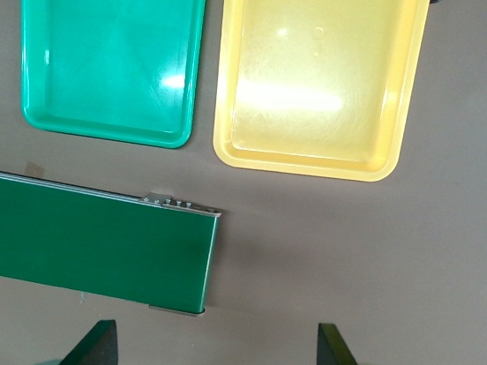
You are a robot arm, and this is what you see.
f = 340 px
how far ahead of the gripper tips is the yellow tray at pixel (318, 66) along its axis
Use centimeters. No need to be exact. Return JSON.
Answer: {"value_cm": 35}
How much left-right adjustment before the fingers are lined up with the yellow tray, in centimeters? No need to be exact. Return JSON. Positive means left.
Answer: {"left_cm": -12}
In this camera frame, is the yellow tray above or below where the gripper is pointing, i.e. should it move up or down? Return JSON.
Answer: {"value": "up"}
